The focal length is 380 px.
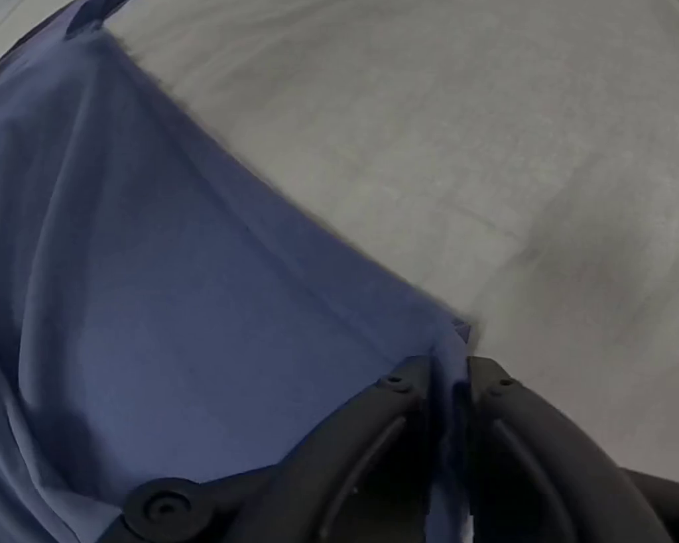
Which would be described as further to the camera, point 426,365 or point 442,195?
point 442,195

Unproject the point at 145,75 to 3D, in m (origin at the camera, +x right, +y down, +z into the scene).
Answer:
(-0.141, -0.119, 0.217)

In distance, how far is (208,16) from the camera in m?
0.24

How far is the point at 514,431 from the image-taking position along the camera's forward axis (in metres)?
0.07

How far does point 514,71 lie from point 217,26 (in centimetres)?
20.6

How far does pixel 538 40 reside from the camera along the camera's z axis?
16.5cm

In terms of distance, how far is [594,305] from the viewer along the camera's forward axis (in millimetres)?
109

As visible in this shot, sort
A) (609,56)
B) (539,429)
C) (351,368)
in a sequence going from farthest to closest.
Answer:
(609,56)
(351,368)
(539,429)

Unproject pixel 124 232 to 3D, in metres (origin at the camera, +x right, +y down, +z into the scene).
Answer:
(-0.109, -0.014, 0.174)

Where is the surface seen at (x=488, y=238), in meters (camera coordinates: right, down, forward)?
(0.054, -0.011, 0.128)

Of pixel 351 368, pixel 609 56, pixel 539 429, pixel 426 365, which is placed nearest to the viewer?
pixel 539 429

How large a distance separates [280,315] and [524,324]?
0.09 metres

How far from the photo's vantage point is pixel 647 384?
94mm

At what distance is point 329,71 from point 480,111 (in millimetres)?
84

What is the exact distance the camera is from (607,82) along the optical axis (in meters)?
0.14

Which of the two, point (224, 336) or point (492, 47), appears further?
point (492, 47)

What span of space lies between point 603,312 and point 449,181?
78 millimetres

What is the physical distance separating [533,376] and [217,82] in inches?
8.38

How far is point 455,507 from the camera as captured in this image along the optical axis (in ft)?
0.30

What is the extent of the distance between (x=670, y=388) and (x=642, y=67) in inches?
7.13

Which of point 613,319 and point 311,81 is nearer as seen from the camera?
point 613,319

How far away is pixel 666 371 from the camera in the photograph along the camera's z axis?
93 mm

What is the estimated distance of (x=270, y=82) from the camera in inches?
7.32
